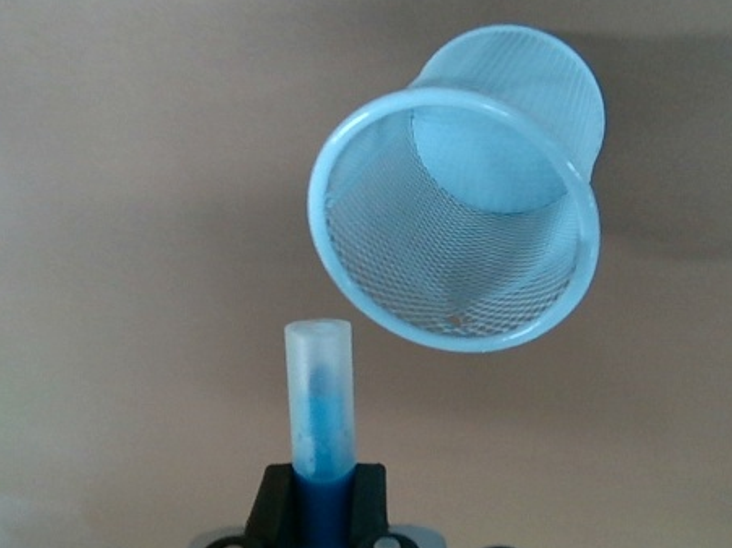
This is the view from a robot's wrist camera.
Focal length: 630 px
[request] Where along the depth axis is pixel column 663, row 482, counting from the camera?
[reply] approx. 331 millimeters
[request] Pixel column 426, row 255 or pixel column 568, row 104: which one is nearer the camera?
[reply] pixel column 568, row 104
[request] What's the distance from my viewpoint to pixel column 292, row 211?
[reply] approx. 330 millimeters
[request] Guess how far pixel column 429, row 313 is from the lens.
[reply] approx. 222 millimeters
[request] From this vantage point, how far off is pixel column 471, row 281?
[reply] approx. 240 millimeters
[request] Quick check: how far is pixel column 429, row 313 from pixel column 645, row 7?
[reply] approx. 135 millimeters
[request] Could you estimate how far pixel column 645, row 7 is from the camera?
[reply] approx. 224 millimeters
